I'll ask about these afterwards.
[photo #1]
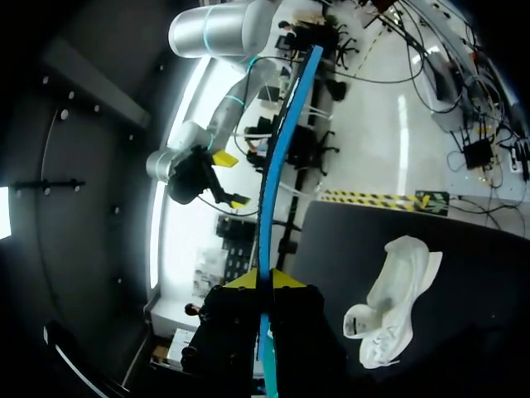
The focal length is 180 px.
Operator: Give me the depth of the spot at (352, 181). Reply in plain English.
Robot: About 1712 mm.
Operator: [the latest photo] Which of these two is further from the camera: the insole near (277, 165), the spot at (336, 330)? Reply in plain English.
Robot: The spot at (336, 330).
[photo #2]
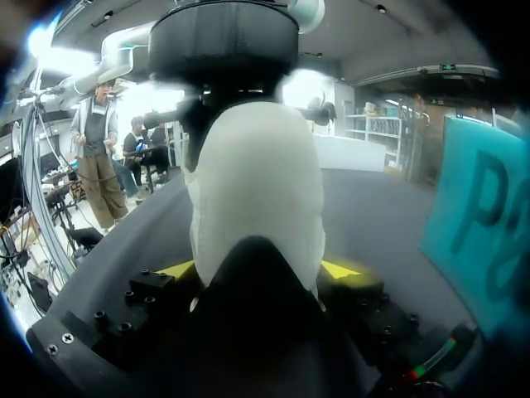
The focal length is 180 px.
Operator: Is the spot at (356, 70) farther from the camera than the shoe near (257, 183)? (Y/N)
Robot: Y
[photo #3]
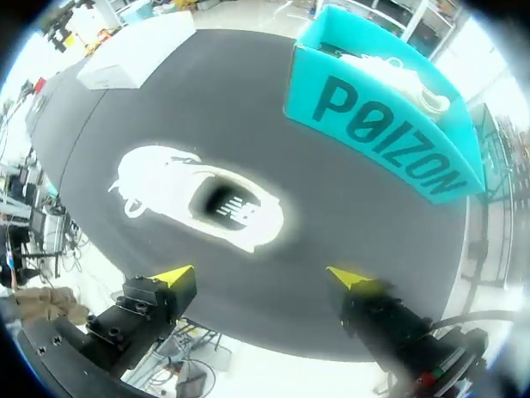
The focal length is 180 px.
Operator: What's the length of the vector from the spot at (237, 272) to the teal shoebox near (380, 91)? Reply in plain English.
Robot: I get 324 mm.
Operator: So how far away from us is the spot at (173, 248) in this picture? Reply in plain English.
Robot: Depth: 266 mm.
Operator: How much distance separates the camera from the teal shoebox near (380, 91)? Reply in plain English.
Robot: It's about 159 mm away.
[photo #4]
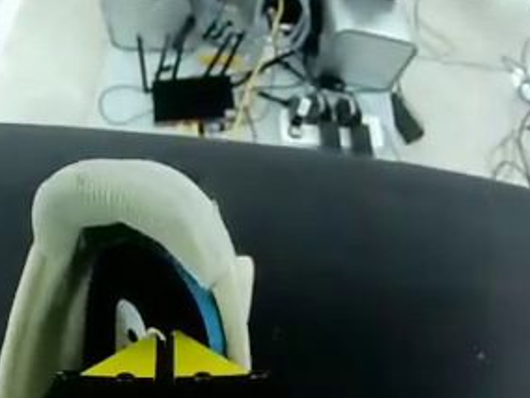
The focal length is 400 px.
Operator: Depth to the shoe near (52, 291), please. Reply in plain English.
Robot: About 101 mm from the camera.
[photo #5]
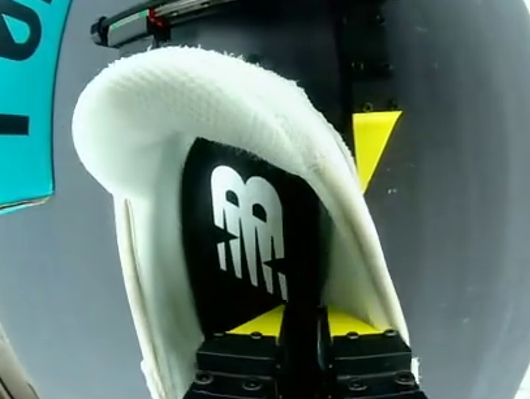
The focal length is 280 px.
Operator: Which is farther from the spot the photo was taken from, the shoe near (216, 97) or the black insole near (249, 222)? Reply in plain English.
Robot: It's the black insole.
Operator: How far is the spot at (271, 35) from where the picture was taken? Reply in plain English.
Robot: It's roughly 140 mm from the lens.
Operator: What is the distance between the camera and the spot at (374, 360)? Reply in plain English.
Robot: Its depth is about 70 mm.
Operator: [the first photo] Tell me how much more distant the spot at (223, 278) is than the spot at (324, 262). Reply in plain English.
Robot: The spot at (223, 278) is 2162 mm farther back.
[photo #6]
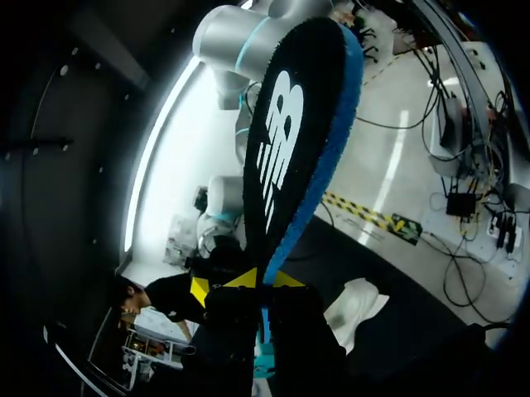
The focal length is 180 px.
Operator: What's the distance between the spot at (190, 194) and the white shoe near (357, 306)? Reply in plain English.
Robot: Around 3101 mm, point to point.
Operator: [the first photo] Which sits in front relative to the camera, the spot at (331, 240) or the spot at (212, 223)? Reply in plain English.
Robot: Should be the spot at (331, 240).
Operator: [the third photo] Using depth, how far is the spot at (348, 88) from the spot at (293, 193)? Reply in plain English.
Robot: Looks like 179 mm.
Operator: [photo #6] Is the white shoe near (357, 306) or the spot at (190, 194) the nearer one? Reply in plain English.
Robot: It's the white shoe near (357, 306).
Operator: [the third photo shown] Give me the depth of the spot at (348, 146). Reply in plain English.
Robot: Estimated at 299 mm.
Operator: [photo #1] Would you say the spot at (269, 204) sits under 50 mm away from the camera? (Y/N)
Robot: N
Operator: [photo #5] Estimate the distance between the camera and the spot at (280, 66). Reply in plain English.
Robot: The spot at (280, 66) sits about 141 mm away.
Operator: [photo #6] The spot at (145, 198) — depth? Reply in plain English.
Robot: Depth: 2838 mm.
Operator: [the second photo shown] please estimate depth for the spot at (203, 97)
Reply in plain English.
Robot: Maybe 102 mm.
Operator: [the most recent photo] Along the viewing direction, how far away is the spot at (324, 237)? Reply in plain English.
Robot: That's 611 mm.
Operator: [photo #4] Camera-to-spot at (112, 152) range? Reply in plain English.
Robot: It's 204 mm away.
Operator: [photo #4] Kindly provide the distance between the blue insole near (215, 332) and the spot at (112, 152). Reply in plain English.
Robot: I'd say 135 mm.
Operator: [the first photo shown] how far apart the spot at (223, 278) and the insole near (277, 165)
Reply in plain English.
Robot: About 3066 mm apart.
